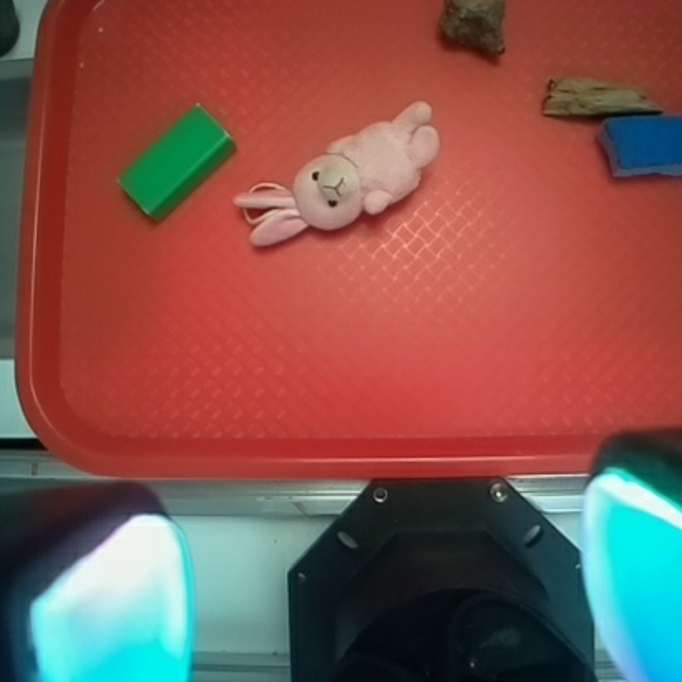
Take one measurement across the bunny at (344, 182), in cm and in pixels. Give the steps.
Real size ≈ 10.1 cm
Edge pixels: (256, 225), (439, 138)
Size in pixels = sqrt((439 - 256)^2 + (225 - 138)^2) = 203 px
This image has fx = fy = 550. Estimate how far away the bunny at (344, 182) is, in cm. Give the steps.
Depth = focal length * real size / size in pixels = 550 * 10.1 / 203 = 27.4 cm
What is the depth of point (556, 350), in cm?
29.3
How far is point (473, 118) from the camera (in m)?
0.304
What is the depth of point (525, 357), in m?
0.293
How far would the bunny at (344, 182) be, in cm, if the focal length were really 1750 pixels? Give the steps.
Depth = focal length * real size / size in pixels = 1750 * 10.1 / 203 = 87.1 cm
